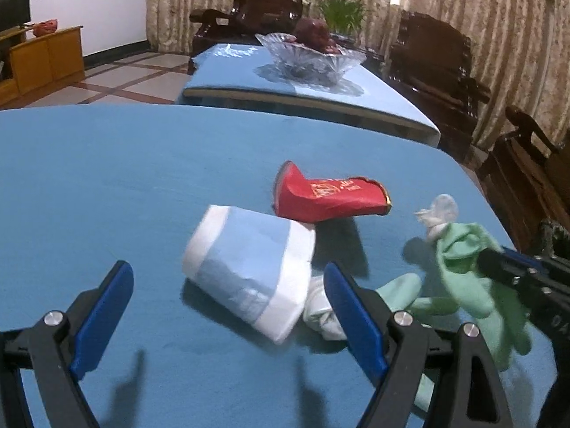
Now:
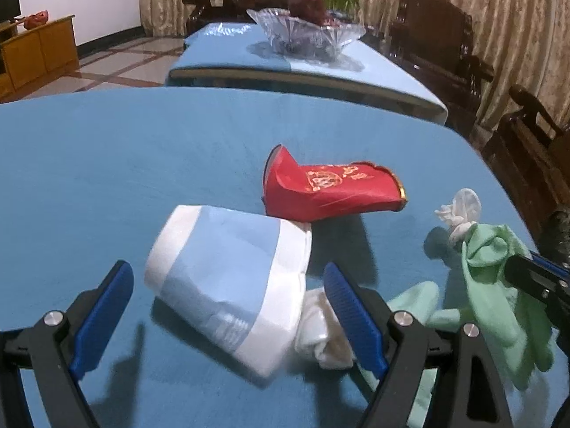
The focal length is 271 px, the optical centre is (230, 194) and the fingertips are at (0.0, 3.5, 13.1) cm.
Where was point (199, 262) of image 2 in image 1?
[229, 248]
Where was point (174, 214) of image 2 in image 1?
[210, 211]
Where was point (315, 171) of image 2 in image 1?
[317, 184]
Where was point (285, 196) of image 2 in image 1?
[294, 201]
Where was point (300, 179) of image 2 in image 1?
[306, 188]
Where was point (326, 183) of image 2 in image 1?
[326, 192]
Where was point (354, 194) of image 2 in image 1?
[349, 200]
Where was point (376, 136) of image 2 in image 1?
[372, 155]
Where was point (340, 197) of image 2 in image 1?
[338, 202]
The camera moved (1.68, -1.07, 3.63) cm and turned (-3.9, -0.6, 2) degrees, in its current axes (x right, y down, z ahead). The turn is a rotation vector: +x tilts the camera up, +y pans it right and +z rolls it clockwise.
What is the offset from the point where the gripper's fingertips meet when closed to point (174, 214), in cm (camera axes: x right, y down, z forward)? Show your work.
In image 1: (210, 211)
Lens distortion: small
Without the rotation = (210, 211) rotated by (3.9, 0.6, -2) degrees = (213, 193)
Shift in x = 213 - 174 = 39 px
Pixels from centre = 213 - 230 = -17 px
Depth = (focal length · move right - pixels from centre · move ahead) / shift = (271 · 1.68 - (-17) · 3.63) / 39 = (455.28 - (-61.71)) / 39 = 516.99 / 39 = 13.3 cm
Right of the camera = (x - centre x) · depth / focal length = (174 - 230) · 13.3 / 271 = -2.7 cm
Down from the camera = (y - centre y) · depth / focal length = (214 - 194) · 13.3 / 271 = 1.0 cm
From the fingertips = (right, down, depth) - fingertips = (-2.7, 1.0, 13.3) - (0.0, 3.5, 13.1) = (-2.7, -2.5, 0.2) cm
Between the fingers? no
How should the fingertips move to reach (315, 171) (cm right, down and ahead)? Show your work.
In image 1: (317, 184)
Lens distortion: too large to triangulate
Depth by eye ≈ 16.5 cm
Right of the camera ≈ 5.4 cm
Down from the camera ≈ -1.4 cm
From the fingertips = (right, down, depth) - fingertips = (5.4, -1.4, 16.5) - (0.0, 3.5, 13.1) = (5.4, -4.9, 3.4) cm
Between the fingers? no
